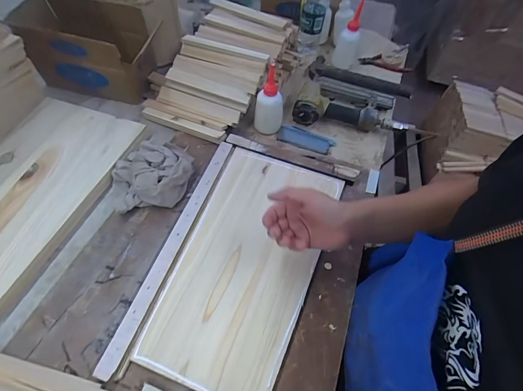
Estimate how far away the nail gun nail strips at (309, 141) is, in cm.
69.9
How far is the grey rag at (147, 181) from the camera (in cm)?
57.8
